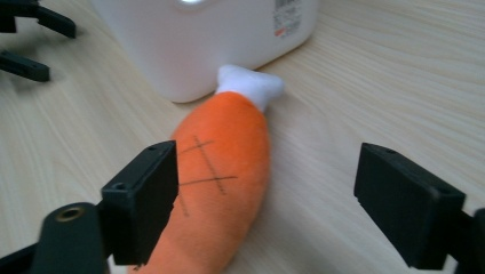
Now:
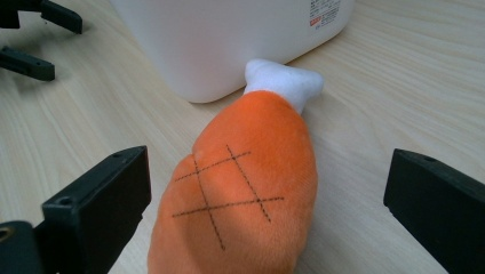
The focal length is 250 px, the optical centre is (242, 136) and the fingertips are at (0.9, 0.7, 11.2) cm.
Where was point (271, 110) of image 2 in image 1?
[234, 107]
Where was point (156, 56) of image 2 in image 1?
[139, 61]
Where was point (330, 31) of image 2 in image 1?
[293, 40]
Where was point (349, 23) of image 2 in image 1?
[314, 32]
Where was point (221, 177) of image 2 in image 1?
[188, 161]
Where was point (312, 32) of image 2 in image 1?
[278, 41]
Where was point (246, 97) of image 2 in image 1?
[216, 97]
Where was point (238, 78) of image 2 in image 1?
[212, 81]
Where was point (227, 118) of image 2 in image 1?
[197, 114]
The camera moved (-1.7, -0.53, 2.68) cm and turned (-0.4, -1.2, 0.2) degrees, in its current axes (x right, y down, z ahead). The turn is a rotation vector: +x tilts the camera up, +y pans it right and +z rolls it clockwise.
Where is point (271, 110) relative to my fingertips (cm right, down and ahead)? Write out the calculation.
Same point in image 1: (234, 107)
Lens distortion: small
Without the rotation = (234, 107) rotated by (0.4, 1.2, -0.2) degrees = (239, 105)
Parallax in x = 239 − 271 = -32 px
Pixels from centre = 239 − 242 = -3 px
Depth = (focal length × move right − pixels from centre × move ahead) / parallax = (250 × (-1.7) − (-3) × 2.68) / (-32) = (-425 − (-8.04)) / (-32) = -416.96 / (-32) = 13.0 cm
Right of the camera = (x − centre x) × depth / focal length = (271 − 242) × 13.0 / 250 = 1.5 cm
Down from the camera = (y − centre y) × depth / focal length = (110 − 136) × 13.0 / 250 = -1.4 cm
From the fingertips = (right, down, depth) − fingertips = (1.5, -1.4, 13.0) − (0.9, 0.7, 11.2) = (0.6, -2.1, 1.8) cm
Between the fingers? no
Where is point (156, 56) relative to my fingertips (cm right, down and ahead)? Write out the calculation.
Same point in image 1: (139, 61)
Lens distortion: small, but the parallax is too slight for a reliable depth
Depth ≈ 15.5 cm
Right of the camera = (x − centre x) × depth / focal length = (156 − 242) × 15.5 / 250 = -5.3 cm
Down from the camera = (y − centre y) × depth / focal length = (56 − 136) × 15.5 / 250 = -5.0 cm
From the fingertips = (right, down, depth) − fingertips = (-5.3, -5.0, 15.5) − (0.9, 0.7, 11.2) = (-6.2, -5.7, 4.3) cm
Between the fingers? no
